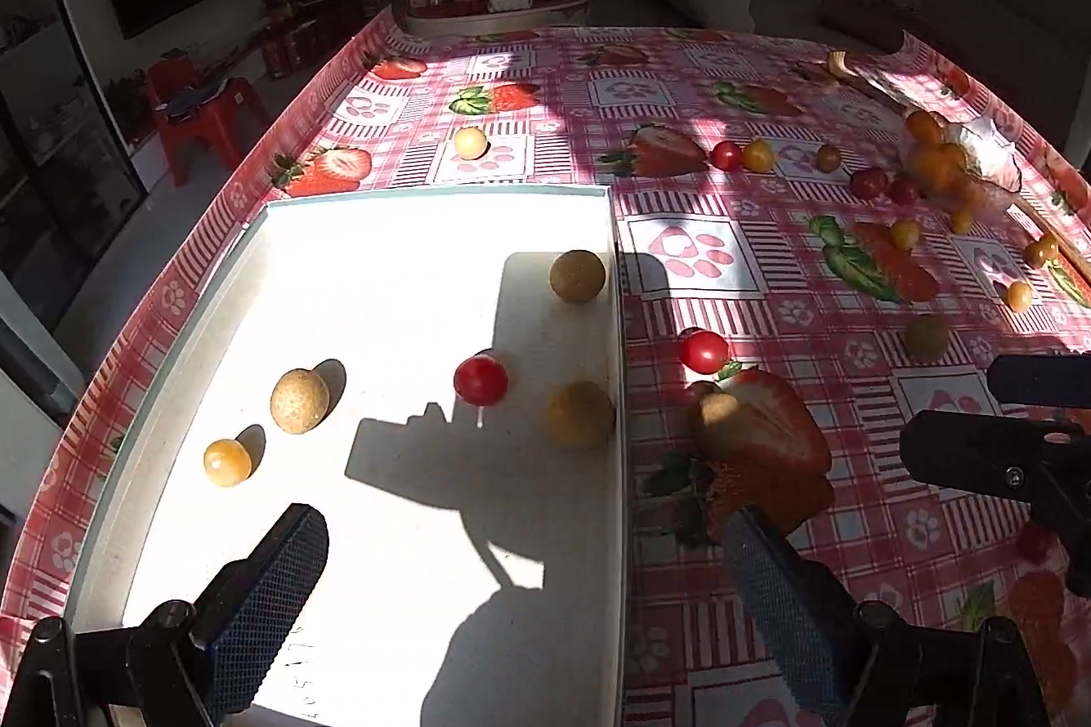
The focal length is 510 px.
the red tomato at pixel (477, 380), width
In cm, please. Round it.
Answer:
About 2 centimetres
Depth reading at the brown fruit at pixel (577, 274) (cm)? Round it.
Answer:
About 23 centimetres
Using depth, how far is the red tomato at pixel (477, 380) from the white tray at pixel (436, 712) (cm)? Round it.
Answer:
About 12 centimetres
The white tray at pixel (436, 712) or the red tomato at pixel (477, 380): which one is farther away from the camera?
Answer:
The red tomato
